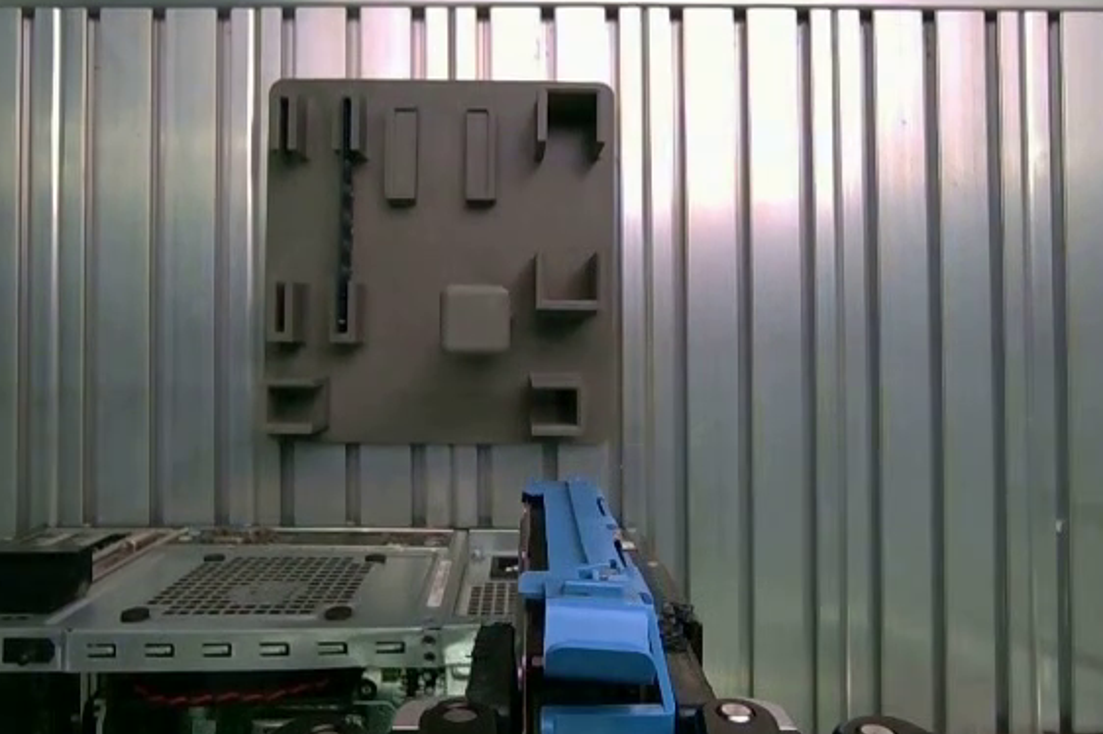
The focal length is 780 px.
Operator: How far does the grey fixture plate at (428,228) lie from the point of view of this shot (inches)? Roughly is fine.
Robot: The camera is 18 inches from the grey fixture plate at (428,228).
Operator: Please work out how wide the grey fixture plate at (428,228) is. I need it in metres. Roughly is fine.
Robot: I'd put it at 0.21 metres.
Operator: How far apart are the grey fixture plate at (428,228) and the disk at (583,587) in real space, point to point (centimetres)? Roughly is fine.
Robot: Looks like 35 centimetres.
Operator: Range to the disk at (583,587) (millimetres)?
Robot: 136 millimetres.
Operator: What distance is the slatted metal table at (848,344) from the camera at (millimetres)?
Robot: About 474 millimetres from the camera.
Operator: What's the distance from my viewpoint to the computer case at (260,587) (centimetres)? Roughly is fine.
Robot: It's about 34 centimetres away.
